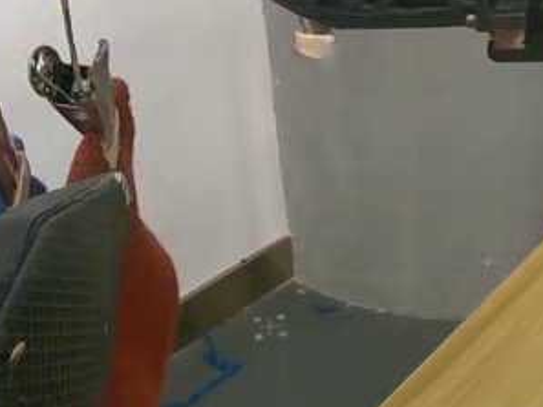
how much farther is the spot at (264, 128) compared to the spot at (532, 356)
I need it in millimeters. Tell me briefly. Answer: Roughly 773 millimetres.
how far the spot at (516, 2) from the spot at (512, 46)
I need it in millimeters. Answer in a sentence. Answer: My estimate is 14 millimetres.
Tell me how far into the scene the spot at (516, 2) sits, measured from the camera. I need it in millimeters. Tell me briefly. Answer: Around 197 millimetres.
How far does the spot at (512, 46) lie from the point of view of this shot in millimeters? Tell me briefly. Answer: Maybe 207 millimetres.
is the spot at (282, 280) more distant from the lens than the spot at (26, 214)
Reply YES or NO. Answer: YES
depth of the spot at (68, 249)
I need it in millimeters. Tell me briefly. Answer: Roughly 86 millimetres.
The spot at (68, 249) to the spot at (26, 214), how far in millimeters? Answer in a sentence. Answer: That's roughly 7 millimetres.
